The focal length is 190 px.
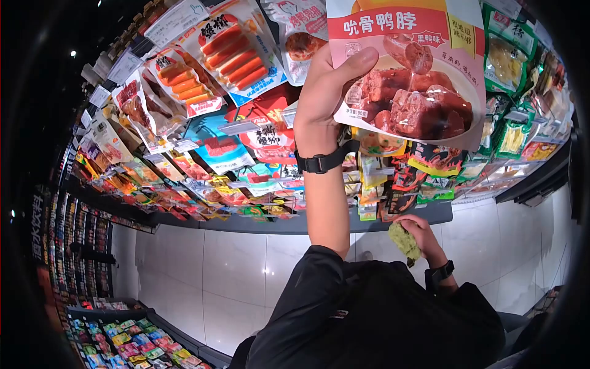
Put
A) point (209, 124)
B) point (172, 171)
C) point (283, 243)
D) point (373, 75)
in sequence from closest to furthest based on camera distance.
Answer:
point (373, 75) → point (209, 124) → point (172, 171) → point (283, 243)

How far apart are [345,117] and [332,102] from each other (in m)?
0.02

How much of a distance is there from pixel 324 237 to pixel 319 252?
0.095 ft

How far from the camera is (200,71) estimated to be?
0.34 meters

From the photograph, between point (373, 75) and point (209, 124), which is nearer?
point (373, 75)

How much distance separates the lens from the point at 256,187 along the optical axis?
900 millimetres

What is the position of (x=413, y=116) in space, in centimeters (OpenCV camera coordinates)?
(10.2, -5.4, 14.0)

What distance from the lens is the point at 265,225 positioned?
1.66 meters

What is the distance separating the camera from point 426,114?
0.445 feet

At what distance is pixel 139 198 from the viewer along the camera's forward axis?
133.4cm

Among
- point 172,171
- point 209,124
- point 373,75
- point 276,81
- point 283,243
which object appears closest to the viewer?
point 373,75

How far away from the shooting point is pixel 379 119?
0.547 feet

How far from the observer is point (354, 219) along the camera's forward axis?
1394 mm

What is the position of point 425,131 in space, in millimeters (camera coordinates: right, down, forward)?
(115, -42, 141)

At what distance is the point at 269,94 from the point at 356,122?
1.094 ft

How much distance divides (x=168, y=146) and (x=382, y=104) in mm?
500

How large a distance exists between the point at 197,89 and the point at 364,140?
46.3 cm

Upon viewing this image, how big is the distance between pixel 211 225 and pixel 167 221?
97.6 centimetres

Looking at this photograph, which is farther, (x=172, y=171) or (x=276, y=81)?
(x=172, y=171)

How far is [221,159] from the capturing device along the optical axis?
0.62m

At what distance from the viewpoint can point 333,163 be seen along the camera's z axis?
262mm

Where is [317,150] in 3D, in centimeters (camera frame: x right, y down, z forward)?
(2.4, -3.6, 24.7)
